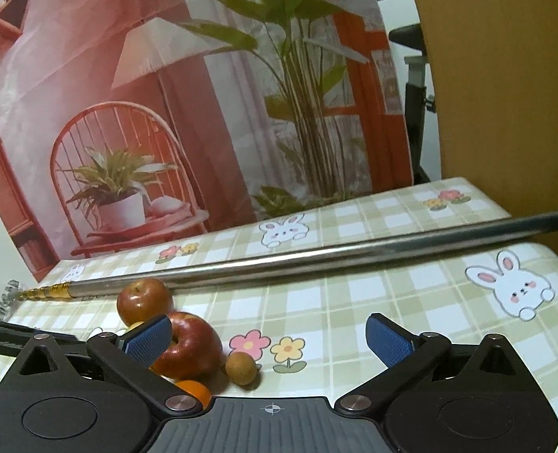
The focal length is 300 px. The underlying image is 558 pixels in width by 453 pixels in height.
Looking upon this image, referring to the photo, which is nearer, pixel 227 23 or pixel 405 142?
pixel 227 23

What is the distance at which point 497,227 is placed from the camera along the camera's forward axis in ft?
0.90

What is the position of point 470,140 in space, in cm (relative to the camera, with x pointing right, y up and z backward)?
(31.8, 14.8, -40.8)

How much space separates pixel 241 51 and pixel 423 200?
0.45 meters

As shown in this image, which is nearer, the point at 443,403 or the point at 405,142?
the point at 443,403

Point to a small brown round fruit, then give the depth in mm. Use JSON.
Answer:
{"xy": [240, 367], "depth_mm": 221}

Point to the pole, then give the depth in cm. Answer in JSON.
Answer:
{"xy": [322, 257], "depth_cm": 32.0}

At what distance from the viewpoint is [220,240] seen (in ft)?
1.57

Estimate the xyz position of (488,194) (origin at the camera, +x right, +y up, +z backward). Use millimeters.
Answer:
(350, 60, -408)

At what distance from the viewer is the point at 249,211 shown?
0.71 m

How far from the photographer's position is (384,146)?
2.046 ft

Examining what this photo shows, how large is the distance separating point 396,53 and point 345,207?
61.9cm

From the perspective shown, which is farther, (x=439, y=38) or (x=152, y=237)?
(x=152, y=237)

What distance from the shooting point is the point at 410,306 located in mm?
251

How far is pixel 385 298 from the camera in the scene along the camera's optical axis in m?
0.27

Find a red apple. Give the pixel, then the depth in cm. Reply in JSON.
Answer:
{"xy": [192, 348], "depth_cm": 21.7}

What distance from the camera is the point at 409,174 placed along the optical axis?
64.7 centimetres

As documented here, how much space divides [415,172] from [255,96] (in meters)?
0.58

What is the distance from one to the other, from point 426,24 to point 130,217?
2.571 ft

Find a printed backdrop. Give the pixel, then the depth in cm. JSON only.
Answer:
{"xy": [164, 108], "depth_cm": 58.9}

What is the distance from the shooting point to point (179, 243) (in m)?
0.51
